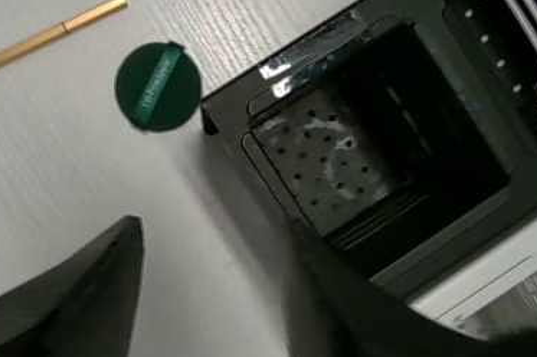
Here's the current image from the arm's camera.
Would the green disc be left of centre in a horizontally flipped copy of this image?
no
In photo terms, if a rope tied to the green disc is pulled rightwards, does the green disc move away from the centre or toward the centre?
toward the centre
